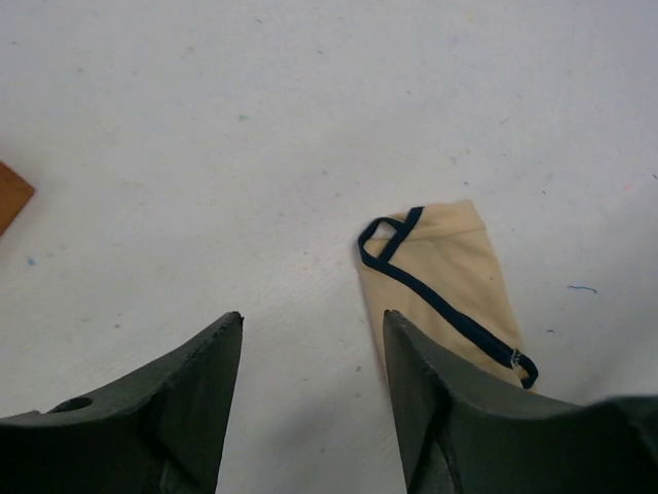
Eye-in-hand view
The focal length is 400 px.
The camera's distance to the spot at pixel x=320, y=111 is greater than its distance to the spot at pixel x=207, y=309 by 0.052 m.
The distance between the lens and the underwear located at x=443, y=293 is 0.268 m.
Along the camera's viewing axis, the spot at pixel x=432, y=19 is 0.336 m out.
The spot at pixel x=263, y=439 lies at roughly 0.224 m from the camera.
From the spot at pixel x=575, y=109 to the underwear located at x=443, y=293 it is 0.210 m.
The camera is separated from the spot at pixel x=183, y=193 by 0.256 m.
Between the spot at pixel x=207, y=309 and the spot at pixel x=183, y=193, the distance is 0.076 m.
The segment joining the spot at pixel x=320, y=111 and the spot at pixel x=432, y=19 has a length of 0.140 m.
